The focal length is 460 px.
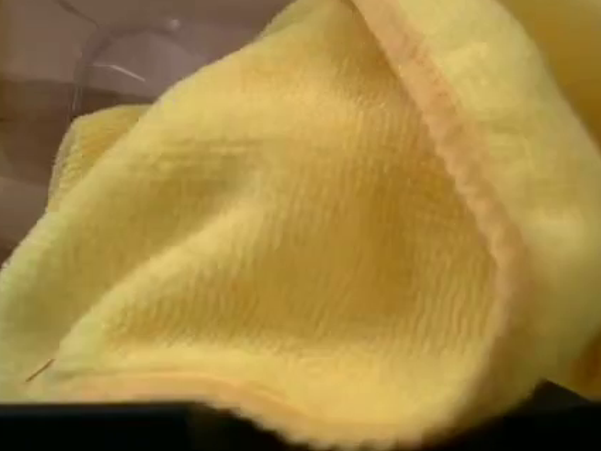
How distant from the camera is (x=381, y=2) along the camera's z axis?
0.09m

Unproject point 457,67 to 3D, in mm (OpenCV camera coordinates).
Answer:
(26, -26, 76)

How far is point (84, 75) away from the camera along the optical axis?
0.18 metres

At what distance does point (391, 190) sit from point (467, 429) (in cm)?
4.0

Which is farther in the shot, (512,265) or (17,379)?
(17,379)

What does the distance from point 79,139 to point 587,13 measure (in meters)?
0.14

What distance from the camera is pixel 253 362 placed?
0.07 meters

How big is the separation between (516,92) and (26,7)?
0.20 metres

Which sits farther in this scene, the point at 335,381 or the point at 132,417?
the point at 335,381

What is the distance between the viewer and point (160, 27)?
0.18 meters

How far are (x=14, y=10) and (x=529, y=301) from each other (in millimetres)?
219

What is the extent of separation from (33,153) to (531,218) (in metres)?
0.19

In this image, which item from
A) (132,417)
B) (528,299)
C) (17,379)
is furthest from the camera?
(17,379)

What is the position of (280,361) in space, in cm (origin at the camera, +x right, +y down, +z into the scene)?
(-0.3, 2.1, 7.2)

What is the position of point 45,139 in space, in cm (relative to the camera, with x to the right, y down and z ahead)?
(-10.6, -3.6, 18.8)

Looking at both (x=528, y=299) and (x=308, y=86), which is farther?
(x=308, y=86)

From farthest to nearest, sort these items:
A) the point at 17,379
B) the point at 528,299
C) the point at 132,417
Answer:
the point at 17,379
the point at 528,299
the point at 132,417

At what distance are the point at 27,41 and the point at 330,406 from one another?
197 millimetres

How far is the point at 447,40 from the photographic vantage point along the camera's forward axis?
0.259 ft

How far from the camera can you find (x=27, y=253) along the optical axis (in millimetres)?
92

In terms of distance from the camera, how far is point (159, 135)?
3.62 inches

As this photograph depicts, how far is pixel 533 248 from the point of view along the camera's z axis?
0.07 meters

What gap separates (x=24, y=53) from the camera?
188 mm
